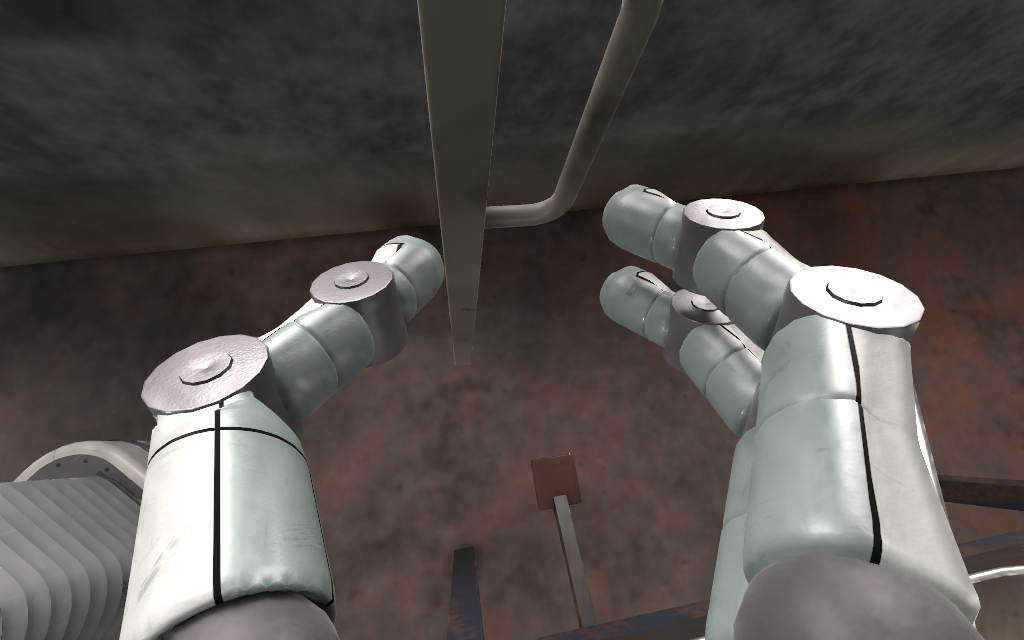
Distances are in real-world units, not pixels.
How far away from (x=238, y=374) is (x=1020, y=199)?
2.441 m

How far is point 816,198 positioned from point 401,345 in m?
1.824

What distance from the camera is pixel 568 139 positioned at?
3.566 feet

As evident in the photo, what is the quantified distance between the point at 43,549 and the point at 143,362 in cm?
67.1

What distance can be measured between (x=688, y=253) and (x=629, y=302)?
2.5cm

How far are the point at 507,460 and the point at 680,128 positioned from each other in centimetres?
93.4

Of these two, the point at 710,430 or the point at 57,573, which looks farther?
the point at 710,430

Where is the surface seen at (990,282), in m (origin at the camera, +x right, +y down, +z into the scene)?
(1.572, -0.123, 1.540)

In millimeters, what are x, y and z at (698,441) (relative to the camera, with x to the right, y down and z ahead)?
(521, 339, 1308)

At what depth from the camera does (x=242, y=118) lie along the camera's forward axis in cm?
86.5

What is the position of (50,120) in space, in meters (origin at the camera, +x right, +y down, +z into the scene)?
(-0.788, -0.341, 0.800)

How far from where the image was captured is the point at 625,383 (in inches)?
52.35

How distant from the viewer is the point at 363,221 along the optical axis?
1.309 m

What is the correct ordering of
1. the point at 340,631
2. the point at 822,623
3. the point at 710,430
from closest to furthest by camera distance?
the point at 822,623 < the point at 340,631 < the point at 710,430

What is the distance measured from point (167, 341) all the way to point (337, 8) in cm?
99.5

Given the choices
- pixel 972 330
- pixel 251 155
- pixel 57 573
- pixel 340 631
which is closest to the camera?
pixel 57 573

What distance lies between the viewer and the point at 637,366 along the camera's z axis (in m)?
1.346

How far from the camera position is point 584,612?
3.059ft

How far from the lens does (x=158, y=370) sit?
0.082 metres

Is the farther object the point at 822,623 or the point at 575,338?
the point at 575,338

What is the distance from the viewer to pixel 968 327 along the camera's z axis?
1.489 m

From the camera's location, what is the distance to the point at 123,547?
2.488 ft

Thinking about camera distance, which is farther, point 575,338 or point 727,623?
point 575,338
